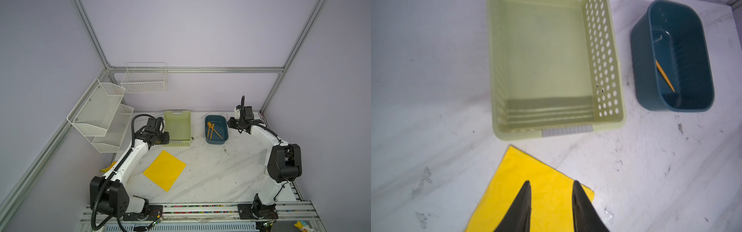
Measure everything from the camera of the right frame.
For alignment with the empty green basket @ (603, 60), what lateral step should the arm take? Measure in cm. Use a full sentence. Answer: Measured sideways from the fingers, the position of the empty green basket @ (603, 60) is 10.5 cm right.
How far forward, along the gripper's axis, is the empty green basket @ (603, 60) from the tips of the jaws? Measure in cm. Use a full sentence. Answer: Ignoring sideways offset, the empty green basket @ (603, 60) is ahead of the fingertips along the tool axis by 21.3 cm.
